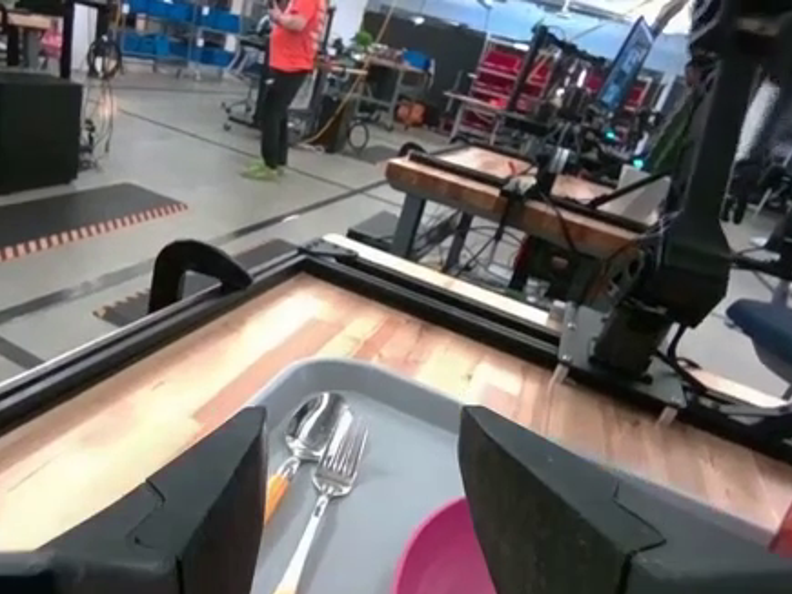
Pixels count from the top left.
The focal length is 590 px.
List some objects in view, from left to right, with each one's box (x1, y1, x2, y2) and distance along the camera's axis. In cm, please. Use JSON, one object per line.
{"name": "black floor mat", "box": [95, 241, 297, 326], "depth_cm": 227.4}
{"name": "spoon with orange handle", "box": [264, 392, 350, 525], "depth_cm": 40.2}
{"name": "wooden workbench", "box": [386, 148, 637, 257], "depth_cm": 147.4}
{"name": "computer monitor", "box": [595, 18, 654, 113], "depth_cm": 231.7}

